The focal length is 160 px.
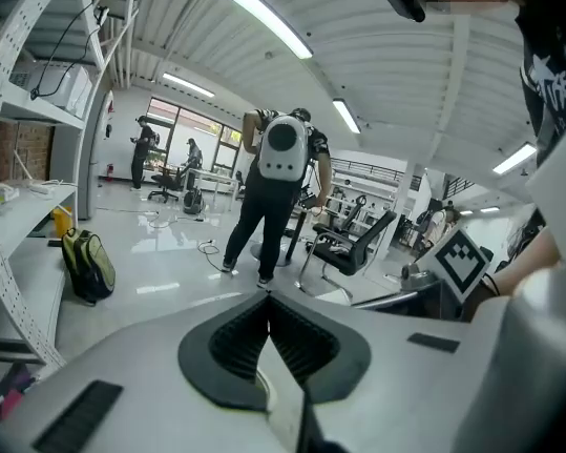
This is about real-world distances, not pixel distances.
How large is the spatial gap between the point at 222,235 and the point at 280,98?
3.148 metres

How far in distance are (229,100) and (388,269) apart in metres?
5.126

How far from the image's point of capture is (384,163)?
4.019 meters

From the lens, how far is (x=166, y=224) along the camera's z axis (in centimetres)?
178.0

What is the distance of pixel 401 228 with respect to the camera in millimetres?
5355

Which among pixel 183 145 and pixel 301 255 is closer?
pixel 301 255

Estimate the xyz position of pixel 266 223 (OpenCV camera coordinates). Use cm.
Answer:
(-13.9, -2.6, 131.0)

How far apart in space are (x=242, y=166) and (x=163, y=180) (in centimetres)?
324.5

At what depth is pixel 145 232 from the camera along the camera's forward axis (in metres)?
1.409

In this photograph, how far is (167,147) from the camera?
3.542m

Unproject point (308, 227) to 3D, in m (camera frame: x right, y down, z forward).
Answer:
(0.630, 0.028, 3.950)

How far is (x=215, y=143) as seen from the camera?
4.538 m

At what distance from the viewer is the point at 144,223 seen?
1.566 m

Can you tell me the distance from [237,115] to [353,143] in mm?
3648

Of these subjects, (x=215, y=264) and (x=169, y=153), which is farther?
(x=169, y=153)

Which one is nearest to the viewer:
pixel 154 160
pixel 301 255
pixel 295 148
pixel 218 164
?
pixel 295 148

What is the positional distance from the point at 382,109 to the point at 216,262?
3.593 meters

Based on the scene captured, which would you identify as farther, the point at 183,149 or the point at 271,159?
the point at 183,149

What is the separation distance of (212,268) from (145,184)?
3.805 meters

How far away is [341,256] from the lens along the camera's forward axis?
4.618ft

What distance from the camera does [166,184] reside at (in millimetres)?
2507

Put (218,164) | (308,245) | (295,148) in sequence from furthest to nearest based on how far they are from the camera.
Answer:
1. (218,164)
2. (308,245)
3. (295,148)

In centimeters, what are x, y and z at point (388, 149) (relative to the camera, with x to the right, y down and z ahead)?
(282.1, -195.7, 357.0)
